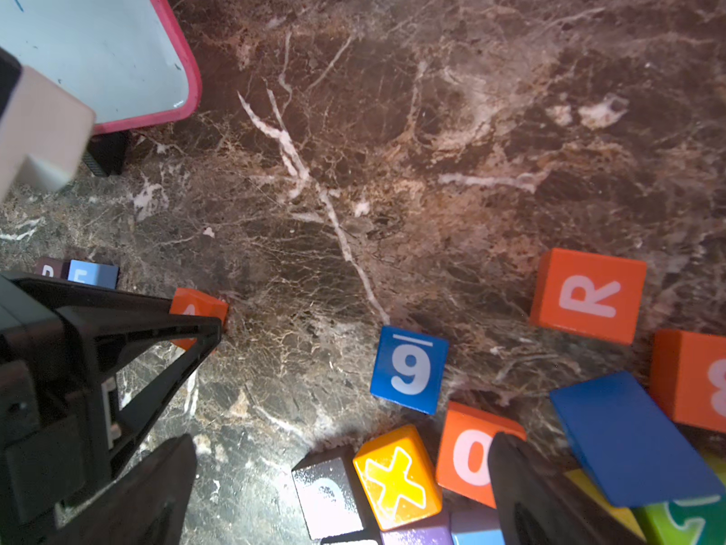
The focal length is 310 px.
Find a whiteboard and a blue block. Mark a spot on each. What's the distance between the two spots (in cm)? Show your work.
Whiteboard: pixel (100, 46), depth ≈ 16.7 cm
Blue block: pixel (635, 455), depth ≈ 10.2 cm
Difference across the image ≈ 28.8 cm
Depth difference = 16.7 - 10.2 = 6.5 cm
Distance = √(difference across the image² + depth difference²) = √(28.8² + 6.5²) = 29.5 cm
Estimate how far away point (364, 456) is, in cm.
13.3
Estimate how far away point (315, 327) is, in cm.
16.7
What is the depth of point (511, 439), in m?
0.088
